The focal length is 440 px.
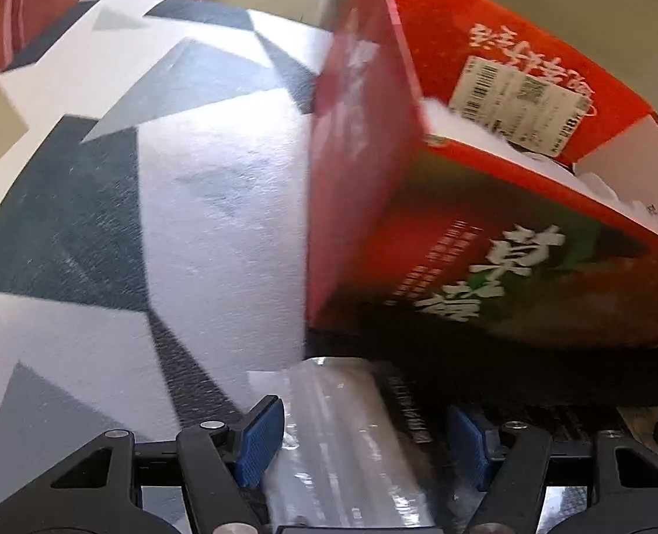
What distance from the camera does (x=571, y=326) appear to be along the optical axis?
0.22 metres

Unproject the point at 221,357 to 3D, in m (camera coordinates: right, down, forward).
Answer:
(-0.051, 0.042, 0.199)

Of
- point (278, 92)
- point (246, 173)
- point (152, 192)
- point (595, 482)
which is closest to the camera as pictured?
point (595, 482)

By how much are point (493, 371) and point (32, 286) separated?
0.23 m

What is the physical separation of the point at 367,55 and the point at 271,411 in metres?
0.17

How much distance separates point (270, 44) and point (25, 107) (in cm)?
22.4

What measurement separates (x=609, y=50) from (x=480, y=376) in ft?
1.33

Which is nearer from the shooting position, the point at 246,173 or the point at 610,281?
the point at 610,281

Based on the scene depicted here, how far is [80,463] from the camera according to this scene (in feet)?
0.25

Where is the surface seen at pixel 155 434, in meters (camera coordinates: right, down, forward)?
(-0.076, 0.070, 0.168)

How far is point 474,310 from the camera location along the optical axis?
0.20 meters

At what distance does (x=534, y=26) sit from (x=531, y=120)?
0.10m

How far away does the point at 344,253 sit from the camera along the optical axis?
180 mm

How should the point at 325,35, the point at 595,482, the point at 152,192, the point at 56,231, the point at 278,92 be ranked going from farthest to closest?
the point at 325,35, the point at 278,92, the point at 152,192, the point at 56,231, the point at 595,482

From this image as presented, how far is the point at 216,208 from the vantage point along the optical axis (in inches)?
9.65

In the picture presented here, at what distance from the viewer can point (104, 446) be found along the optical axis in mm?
83

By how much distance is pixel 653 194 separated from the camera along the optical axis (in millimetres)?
311

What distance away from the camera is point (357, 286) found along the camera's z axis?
0.19 m

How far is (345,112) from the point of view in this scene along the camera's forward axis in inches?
8.68

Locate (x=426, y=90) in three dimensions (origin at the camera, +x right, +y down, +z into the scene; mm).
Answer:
(79, -150, 341)

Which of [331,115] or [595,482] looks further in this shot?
[331,115]

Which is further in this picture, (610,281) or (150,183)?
(150,183)
